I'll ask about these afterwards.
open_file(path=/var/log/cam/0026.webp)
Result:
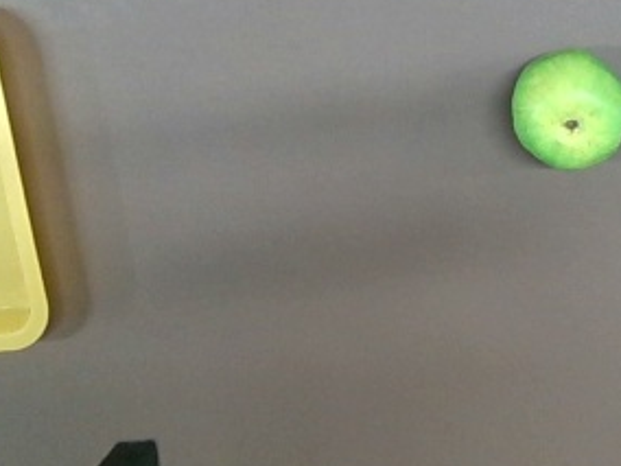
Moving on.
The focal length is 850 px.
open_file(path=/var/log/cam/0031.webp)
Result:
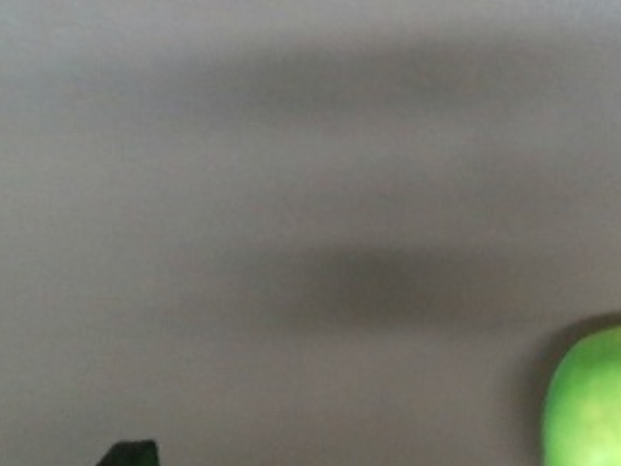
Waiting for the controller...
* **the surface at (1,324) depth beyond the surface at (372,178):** 7.3 cm
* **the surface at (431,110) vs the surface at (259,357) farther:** the surface at (259,357)
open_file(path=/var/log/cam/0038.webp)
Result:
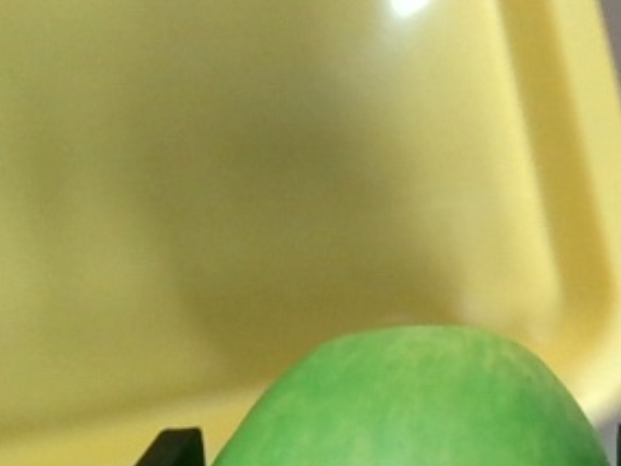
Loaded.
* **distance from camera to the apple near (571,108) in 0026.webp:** 50.5 cm
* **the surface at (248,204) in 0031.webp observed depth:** 35.8 cm
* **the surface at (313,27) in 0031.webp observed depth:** 32.9 cm
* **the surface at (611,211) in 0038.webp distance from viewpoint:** 23.3 cm
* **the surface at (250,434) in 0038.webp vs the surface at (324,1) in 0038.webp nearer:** the surface at (250,434) in 0038.webp
